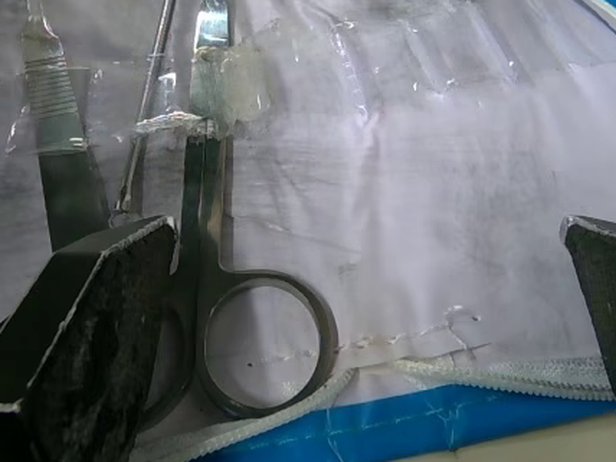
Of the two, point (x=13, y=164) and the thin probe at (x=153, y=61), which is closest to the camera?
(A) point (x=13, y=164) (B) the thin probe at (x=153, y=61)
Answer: A
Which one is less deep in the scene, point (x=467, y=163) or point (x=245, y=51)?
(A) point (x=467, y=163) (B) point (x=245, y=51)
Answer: A
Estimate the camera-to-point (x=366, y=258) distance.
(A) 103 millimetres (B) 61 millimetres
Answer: A
